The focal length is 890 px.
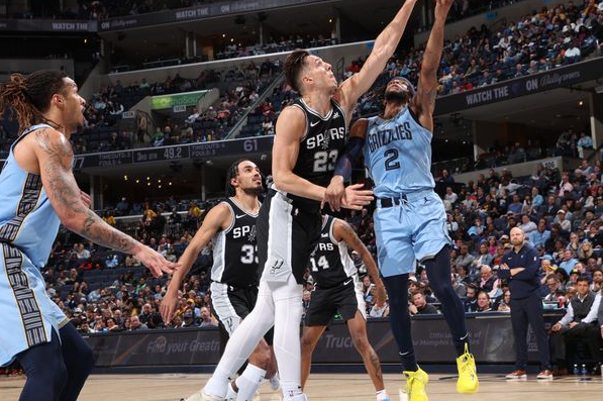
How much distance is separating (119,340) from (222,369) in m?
16.3

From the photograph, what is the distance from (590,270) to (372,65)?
10.7 metres

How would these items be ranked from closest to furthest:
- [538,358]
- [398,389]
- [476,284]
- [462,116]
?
[398,389]
[538,358]
[476,284]
[462,116]

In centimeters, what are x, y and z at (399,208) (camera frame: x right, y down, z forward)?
(78, 6, 703)

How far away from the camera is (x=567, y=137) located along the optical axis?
29233mm

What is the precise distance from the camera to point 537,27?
98.1 ft

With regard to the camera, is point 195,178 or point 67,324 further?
point 195,178

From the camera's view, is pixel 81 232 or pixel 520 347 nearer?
pixel 81 232

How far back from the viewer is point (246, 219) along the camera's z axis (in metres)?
8.10

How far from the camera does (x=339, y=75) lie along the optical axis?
38.2 m

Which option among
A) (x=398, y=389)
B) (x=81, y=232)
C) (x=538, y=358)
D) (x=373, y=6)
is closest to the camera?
(x=81, y=232)

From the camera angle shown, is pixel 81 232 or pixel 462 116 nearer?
pixel 81 232

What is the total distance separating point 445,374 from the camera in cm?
1456

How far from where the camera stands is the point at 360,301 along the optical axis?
897cm

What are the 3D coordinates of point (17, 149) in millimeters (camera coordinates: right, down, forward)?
(-1361, -243, 4266)

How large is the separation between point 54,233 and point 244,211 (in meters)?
3.68

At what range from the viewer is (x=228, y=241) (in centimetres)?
809

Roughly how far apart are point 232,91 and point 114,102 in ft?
20.0

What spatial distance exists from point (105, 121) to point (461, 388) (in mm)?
36565

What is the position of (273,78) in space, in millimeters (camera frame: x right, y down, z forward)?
(-1267, -5477, 39671)

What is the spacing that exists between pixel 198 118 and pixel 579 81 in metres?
18.8

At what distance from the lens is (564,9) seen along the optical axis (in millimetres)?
29887

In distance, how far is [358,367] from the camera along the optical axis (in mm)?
16275
